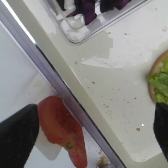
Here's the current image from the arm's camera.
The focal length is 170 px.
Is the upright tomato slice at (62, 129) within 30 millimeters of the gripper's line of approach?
No
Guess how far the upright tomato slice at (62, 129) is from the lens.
About 172 millimeters
